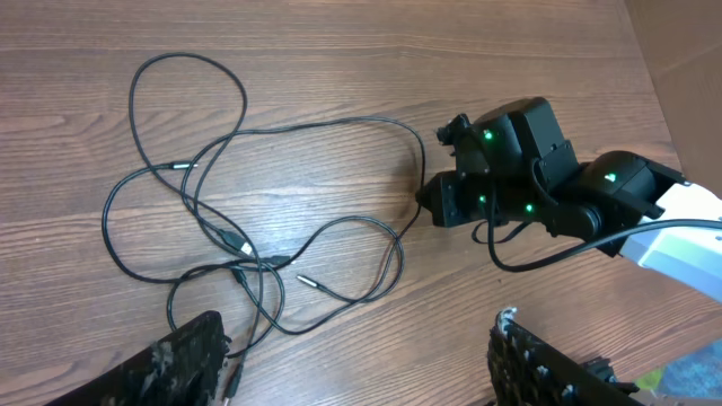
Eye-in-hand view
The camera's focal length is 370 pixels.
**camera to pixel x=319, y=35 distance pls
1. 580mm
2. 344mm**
1

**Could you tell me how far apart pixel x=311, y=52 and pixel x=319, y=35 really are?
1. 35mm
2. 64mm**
1

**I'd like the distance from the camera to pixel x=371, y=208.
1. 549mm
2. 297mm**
1

